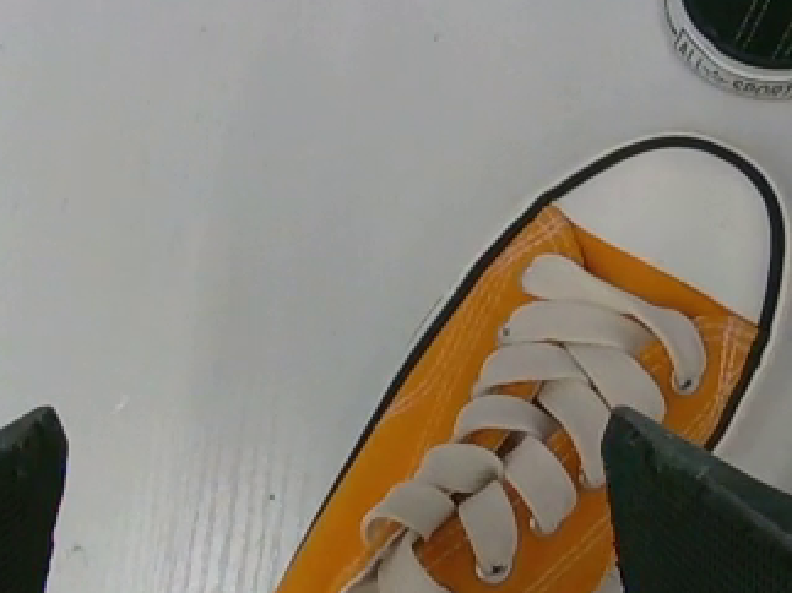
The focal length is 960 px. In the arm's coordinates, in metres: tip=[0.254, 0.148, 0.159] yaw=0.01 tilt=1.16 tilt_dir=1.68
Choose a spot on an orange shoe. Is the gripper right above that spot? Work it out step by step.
Orange shoe: at (457, 547)
Going straight down, the gripper lands at: (410, 481)
Error right in the image ≈ 0.010 m
Error up in the image ≈ -0.015 m
Image right, in the arm's axes = (cos(yaw), sin(yaw)) = (cos(0.01), sin(0.01)) = (1.000, 0.010)
Image up, in the arm's axes = (-sin(yaw), cos(yaw)) = (-0.010, 1.000)
Move = error right × image right + error up × image up = 0.010 × (1.000, 0.010) + (-0.015) × (-0.010, 1.000) = (0.010, -0.015) m
Goal = tip + move = (0.254, 0.148) + (0.010, -0.015) = (0.264, 0.133) m
Length of the move = √(0.010² + (-0.015)²) = 0.018 m
Lined up (within 0.02 m)? 0.018 < 0.02, so yes
